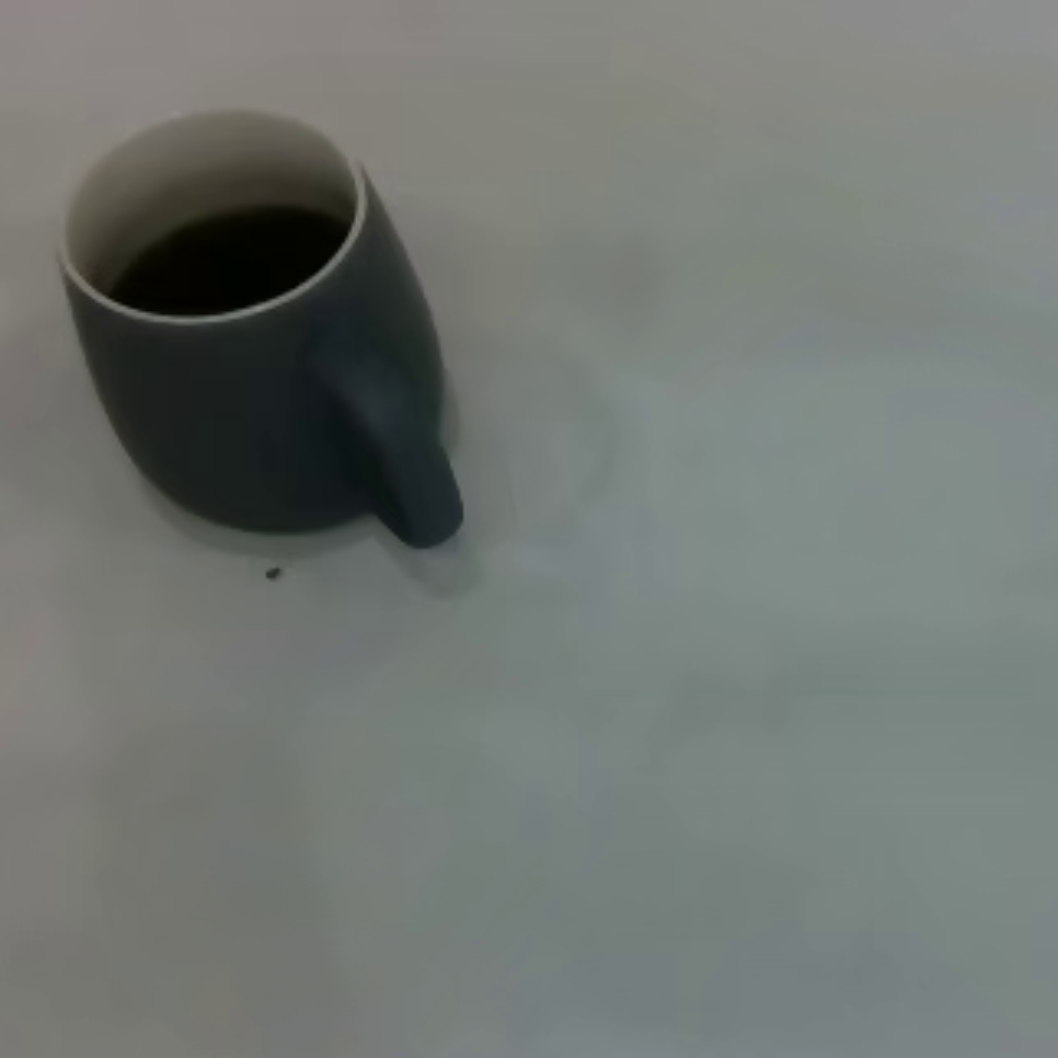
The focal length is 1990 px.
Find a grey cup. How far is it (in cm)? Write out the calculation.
Position in the image: (264, 379)
Edge pixels: (191, 119), (318, 530)
Apparent span = √((318 − 191)² + (530 − 119)²) = 430 px
Physical span ≈ 11.5 cm
Distance from the camera = focal length × physical span / apparent span = 1990 × 11.5 / 430 = 53.2 cm
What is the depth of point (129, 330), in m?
0.519
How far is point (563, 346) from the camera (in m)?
0.622
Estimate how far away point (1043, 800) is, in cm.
54.4
